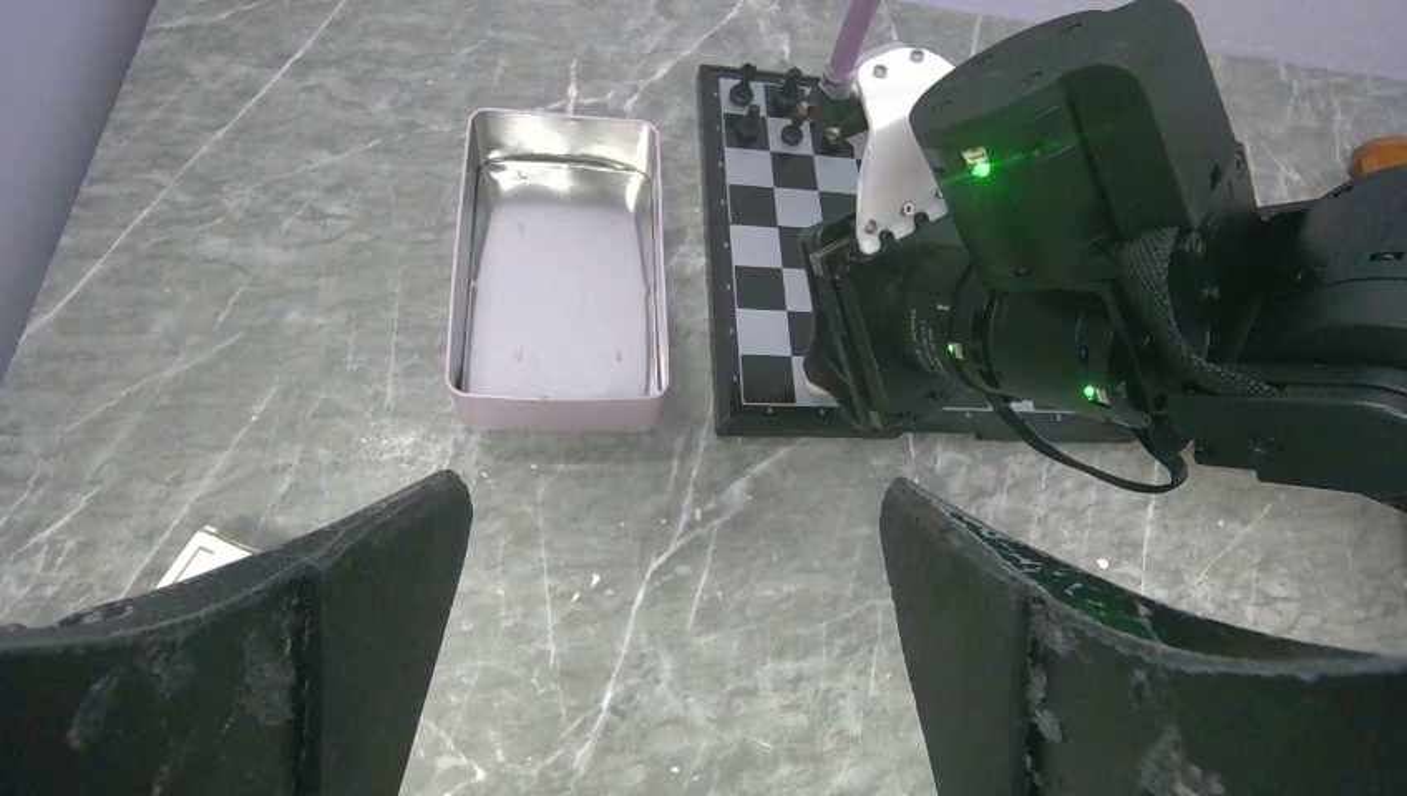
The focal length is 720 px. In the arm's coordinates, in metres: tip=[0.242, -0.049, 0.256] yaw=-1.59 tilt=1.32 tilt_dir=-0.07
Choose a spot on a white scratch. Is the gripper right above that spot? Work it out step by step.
White scratch: at (42, 322)
Where the gripper would land: (601, 632)
Error right in the picture ≈ -0.313 m
Error up in the picture ≈ 0.151 m
Picture right, in the arm's axes = (cos(yaw), sin(yaw)) = (cos(-1.59), sin(-1.59)) = (-0.019, -1.000)
Picture up, in the arm's axes = (-sin(yaw), cos(yaw)) = (1.000, -0.019)
Move = error right × picture right + error up × picture up = -0.313 × (-0.019, -1.000) + 0.151 × (1.000, -0.019) = (0.157, 0.310) m
Target = tip + move = (0.242, -0.049) + (0.157, 0.310) = (0.399, 0.261) m
Distance to move = √(0.157² + 0.310²) = 0.347 m
Lined up (within 0.02 m)? 0.347 ≥ 0.02, so no
